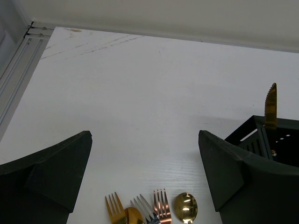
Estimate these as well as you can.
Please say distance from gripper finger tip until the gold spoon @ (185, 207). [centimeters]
The gold spoon @ (185, 207) is 20.0 centimeters away.

